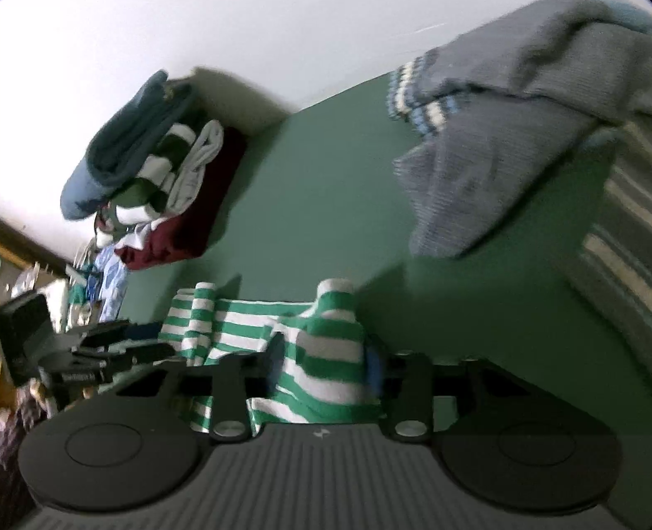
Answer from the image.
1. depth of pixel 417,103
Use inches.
Around 7.7 inches
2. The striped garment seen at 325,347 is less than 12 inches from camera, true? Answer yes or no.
Yes
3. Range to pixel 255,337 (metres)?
Around 0.221 metres
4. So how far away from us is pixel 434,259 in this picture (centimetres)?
Around 17.1 centimetres
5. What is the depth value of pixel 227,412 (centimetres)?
Around 6.1 centimetres
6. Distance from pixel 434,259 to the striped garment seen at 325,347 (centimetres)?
Around 8.5 centimetres
